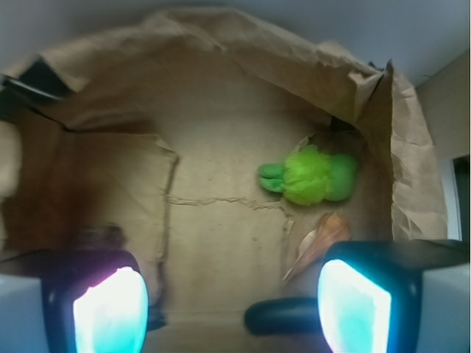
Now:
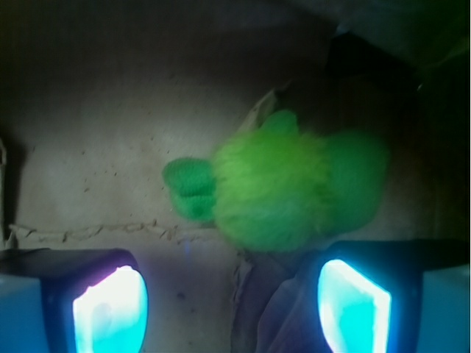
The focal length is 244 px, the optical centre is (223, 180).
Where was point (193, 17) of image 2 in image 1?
[269, 102]
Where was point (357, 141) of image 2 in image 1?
[343, 157]
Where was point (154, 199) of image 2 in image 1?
[244, 186]
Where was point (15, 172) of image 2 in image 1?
[172, 168]
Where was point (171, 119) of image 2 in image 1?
[254, 147]
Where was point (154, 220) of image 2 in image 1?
[244, 196]
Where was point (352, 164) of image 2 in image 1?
[341, 166]
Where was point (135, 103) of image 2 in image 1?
[237, 139]
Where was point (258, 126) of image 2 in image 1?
[301, 150]
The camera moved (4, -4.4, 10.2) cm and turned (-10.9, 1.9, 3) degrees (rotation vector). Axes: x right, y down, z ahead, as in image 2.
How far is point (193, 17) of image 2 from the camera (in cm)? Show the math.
Same point in image 1: (269, 102)
Lens distortion: too large to triangulate
Depth by eye ~ 9.4 cm
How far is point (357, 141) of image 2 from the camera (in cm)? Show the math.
Same point in image 1: (343, 157)
Lens distortion: small
Without the rotation = (343, 157) rotated by (10.9, -1.9, -3) degrees = (335, 103)
Disparity in y = 103 - 141 = -38 px
Pixels from centre = 103 - 180 = -77 px
Depth = (focal length * move down - pixels from centre * move ahead) / disparity = (244 * (-4.4) - (-77) * 10.2) / (-38) = (-1073.6 - (-785.4)) / (-38) = -288.2 / (-38) = 7.6 cm
